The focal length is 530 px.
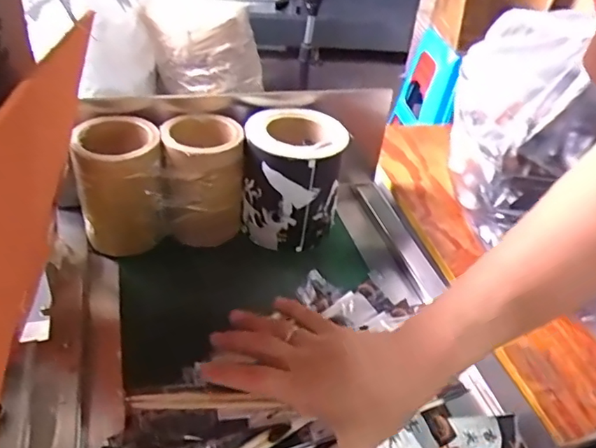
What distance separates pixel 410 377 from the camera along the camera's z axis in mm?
342

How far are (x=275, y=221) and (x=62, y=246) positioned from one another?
0.826 feet

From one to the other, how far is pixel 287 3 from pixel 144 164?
2370 mm

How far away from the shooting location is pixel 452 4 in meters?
1.664

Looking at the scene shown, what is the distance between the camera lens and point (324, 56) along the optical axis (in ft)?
8.798

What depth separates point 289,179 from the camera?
1.986ft

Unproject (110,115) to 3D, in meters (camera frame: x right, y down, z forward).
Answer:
(-0.221, -0.127, 0.623)

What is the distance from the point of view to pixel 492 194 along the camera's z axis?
59.6cm

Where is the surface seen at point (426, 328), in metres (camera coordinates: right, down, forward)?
(0.086, 0.070, 0.355)

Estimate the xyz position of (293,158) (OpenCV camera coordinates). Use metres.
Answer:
(-0.005, -0.073, 0.592)

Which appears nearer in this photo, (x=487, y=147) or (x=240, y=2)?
(x=487, y=147)

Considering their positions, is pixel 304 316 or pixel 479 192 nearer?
pixel 304 316

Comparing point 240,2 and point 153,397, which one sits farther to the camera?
point 240,2

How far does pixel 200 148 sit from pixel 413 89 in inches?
62.85

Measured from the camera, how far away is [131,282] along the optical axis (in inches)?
25.33

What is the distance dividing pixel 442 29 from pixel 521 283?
1.526 m

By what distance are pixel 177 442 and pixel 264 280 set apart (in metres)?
0.334

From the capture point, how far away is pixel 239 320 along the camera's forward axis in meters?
0.435

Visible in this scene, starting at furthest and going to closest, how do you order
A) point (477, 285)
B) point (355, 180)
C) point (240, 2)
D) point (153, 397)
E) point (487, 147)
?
point (240, 2), point (355, 180), point (487, 147), point (153, 397), point (477, 285)

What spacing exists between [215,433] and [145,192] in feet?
0.976

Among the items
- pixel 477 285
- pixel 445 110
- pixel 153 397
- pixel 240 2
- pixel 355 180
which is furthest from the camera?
pixel 445 110

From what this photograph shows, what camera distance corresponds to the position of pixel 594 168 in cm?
34.8

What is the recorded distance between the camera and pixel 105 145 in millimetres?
595
